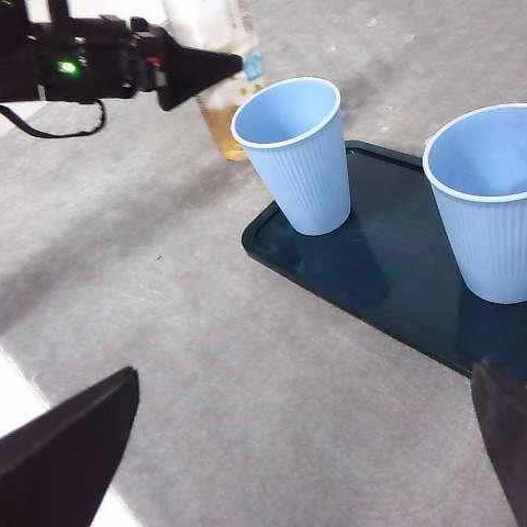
| the blue cup at [288, 126] width, estimated | 7.2 cm. |
| the blue cup at [288, 126] length | 12.0 cm. |
| the bottle at [204, 24] z distance from camera | 41.4 cm. |
